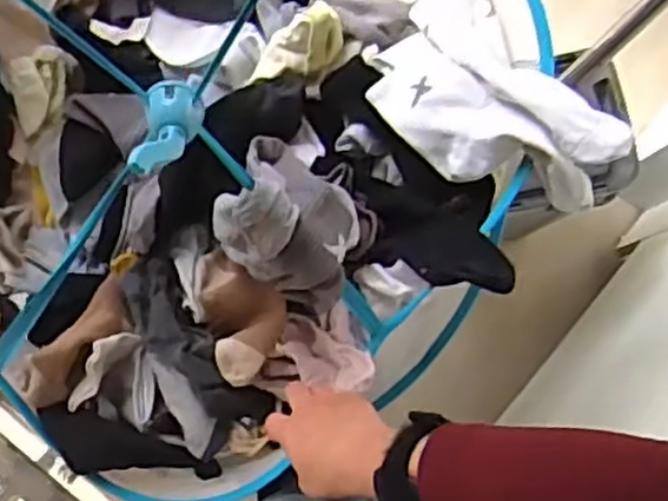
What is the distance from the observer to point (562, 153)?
661 millimetres

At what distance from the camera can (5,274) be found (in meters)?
0.798

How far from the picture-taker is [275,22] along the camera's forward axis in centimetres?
78.7

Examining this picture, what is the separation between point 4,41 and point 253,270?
1.288 feet

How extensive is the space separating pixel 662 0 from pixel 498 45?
0.133m

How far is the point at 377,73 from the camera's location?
742 millimetres

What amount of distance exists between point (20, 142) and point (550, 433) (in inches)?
23.99

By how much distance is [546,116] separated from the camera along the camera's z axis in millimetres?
669

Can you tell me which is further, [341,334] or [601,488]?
[341,334]

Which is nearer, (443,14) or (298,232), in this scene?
(298,232)

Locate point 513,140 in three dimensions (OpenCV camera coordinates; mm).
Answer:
(139, -85, 693)

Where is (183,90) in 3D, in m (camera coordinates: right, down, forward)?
(-0.092, -0.097, 0.511)

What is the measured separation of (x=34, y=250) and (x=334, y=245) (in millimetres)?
348

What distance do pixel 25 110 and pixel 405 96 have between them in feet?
1.176

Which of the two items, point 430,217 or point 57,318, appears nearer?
point 430,217

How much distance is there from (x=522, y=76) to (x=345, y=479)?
0.363 meters

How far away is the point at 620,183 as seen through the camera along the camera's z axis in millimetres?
1064

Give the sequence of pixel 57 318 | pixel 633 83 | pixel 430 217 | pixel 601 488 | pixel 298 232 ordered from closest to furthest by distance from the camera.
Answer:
pixel 601 488
pixel 298 232
pixel 430 217
pixel 57 318
pixel 633 83

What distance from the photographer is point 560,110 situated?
676 millimetres

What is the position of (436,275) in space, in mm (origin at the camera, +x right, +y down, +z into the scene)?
(81, 21, 685)

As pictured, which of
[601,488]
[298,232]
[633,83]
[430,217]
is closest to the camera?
[601,488]

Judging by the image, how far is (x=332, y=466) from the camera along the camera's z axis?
21.75 inches

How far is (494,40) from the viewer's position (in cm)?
75.4
